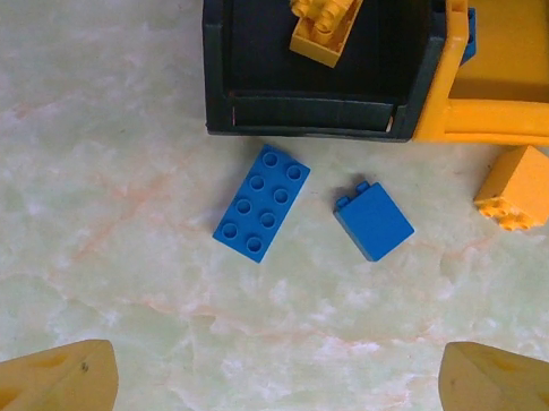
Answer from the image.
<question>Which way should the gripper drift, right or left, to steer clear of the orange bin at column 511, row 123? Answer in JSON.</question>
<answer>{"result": "left"}</answer>
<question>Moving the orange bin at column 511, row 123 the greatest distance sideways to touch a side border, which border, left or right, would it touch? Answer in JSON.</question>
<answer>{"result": "left"}</answer>
